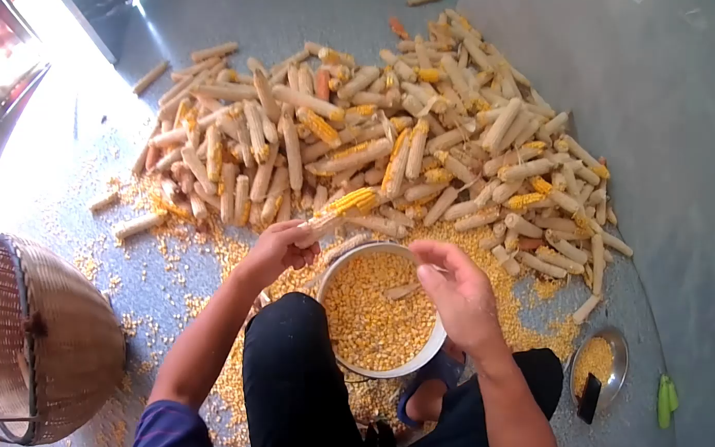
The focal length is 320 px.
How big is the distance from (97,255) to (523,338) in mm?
1367

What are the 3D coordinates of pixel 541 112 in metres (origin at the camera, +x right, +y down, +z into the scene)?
(0.676, -0.420, 0.988)

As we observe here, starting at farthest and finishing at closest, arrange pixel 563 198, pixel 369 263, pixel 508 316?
pixel 508 316
pixel 563 198
pixel 369 263

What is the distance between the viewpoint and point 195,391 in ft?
1.158

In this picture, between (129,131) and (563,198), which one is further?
(129,131)

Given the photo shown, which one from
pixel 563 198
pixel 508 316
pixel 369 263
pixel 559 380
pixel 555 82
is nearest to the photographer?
pixel 559 380

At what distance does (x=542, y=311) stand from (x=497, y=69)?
2.841 ft

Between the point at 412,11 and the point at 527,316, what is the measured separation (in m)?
1.240

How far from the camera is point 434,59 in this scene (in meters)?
0.979

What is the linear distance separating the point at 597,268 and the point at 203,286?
3.927ft

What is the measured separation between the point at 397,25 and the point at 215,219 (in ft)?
3.162

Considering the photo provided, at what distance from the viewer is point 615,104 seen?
748 millimetres

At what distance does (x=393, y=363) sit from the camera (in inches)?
22.89

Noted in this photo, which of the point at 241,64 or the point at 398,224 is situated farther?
the point at 241,64

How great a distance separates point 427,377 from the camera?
69.9cm

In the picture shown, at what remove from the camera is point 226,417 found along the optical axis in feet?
2.284

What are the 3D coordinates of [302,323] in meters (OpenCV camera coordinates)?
(-0.068, 0.123, 0.378)

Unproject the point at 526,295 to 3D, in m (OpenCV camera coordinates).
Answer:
(0.503, 0.204, 0.833)

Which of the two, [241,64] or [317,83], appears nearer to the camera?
[317,83]

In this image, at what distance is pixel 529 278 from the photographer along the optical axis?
848mm

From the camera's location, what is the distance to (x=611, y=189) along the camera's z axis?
89.5 centimetres

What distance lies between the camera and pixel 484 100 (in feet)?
2.693

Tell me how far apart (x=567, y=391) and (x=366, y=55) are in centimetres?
133.2
